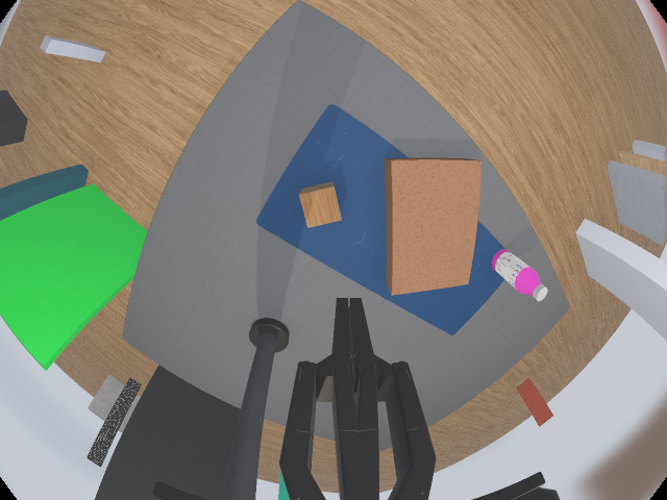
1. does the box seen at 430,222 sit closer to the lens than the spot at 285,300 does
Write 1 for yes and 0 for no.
1
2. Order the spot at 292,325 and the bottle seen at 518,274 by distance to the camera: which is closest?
the bottle seen at 518,274
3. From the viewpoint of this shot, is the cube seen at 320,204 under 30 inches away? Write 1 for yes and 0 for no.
1
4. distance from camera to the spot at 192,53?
roughly 31.4 inches
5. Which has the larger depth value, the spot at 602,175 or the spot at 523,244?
the spot at 602,175
